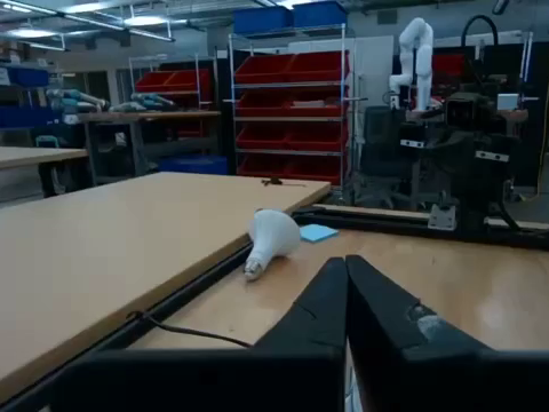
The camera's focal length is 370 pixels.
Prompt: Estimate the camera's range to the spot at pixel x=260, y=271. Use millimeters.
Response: It's about 575mm away.

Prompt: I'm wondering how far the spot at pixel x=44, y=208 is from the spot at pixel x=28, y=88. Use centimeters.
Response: Looks like 399.5cm.

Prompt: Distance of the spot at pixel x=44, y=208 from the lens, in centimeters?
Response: That's 101.9cm.

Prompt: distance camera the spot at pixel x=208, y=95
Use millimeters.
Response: 4536mm.

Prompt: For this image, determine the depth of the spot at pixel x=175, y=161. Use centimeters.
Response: It's roughly 354.5cm from the lens.

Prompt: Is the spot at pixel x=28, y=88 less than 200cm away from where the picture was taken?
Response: No.

